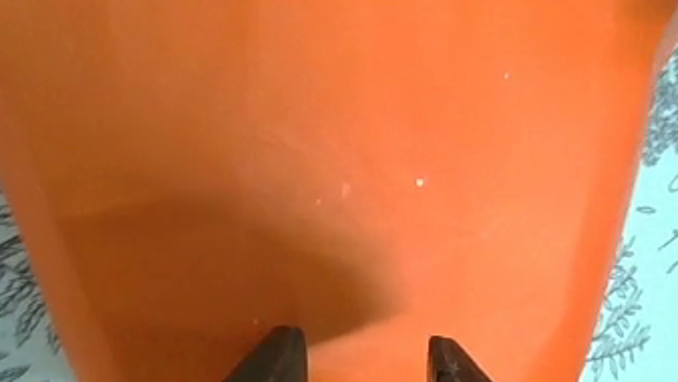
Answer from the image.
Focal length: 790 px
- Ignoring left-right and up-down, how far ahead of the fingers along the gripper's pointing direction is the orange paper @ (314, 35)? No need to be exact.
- around 2 inches
